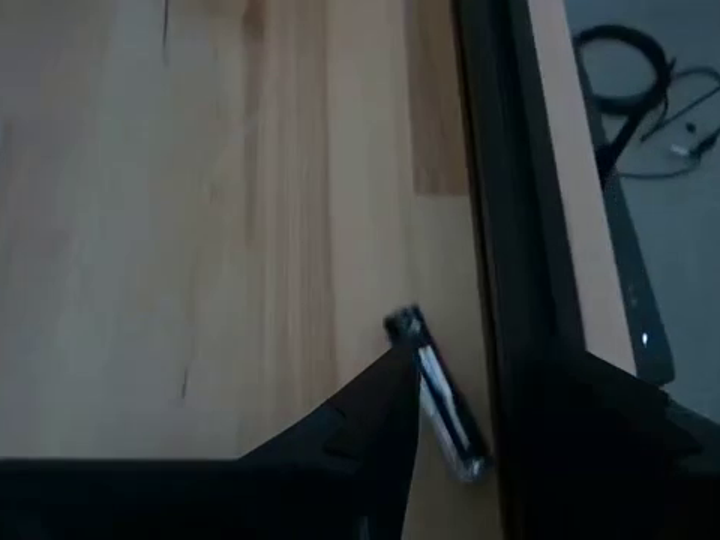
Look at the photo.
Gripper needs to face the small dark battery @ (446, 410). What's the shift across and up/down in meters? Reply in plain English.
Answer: Shift 0.006 m left and 0.017 m down.
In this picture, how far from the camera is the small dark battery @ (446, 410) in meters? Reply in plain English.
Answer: 0.118 m.
